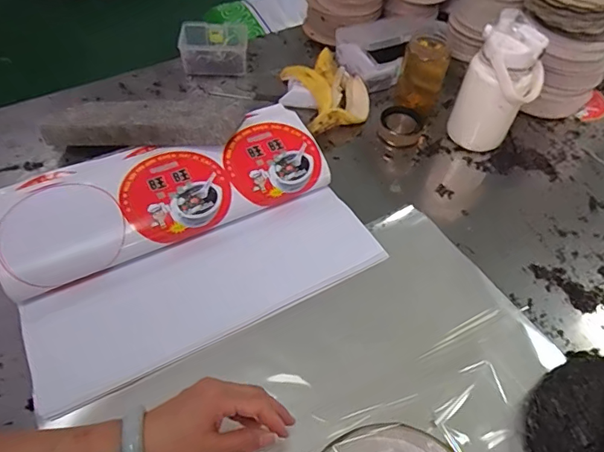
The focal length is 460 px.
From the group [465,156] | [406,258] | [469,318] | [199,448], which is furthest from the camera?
[465,156]

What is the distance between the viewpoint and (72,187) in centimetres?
63.0

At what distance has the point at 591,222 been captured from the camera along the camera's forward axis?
726 millimetres

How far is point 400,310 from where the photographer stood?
608 millimetres

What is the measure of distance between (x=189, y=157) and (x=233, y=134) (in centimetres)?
7.3

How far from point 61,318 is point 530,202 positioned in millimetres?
712

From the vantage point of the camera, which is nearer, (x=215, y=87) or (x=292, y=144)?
(x=292, y=144)

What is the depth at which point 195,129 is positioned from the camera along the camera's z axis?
654 mm

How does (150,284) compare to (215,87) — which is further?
(215,87)

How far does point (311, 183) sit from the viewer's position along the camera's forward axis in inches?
27.78

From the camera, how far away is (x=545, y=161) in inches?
31.82

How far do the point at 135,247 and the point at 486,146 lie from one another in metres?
0.600

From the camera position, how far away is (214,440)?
0.392 m

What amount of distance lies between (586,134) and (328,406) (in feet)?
2.329

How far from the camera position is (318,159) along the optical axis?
2.319 feet

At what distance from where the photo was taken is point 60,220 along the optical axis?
63.3 centimetres

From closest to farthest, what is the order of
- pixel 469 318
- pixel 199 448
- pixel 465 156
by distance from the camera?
pixel 199 448, pixel 469 318, pixel 465 156

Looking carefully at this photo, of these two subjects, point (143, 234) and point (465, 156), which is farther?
point (465, 156)

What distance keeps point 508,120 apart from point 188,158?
1.713 ft

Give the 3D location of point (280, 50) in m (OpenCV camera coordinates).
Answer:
(-0.046, -0.373, 0.979)

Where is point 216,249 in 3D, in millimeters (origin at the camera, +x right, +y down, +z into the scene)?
(-121, 33, 656)

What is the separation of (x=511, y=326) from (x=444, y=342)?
0.095 m

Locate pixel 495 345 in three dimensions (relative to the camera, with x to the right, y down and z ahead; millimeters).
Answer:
(240, 149, 572)
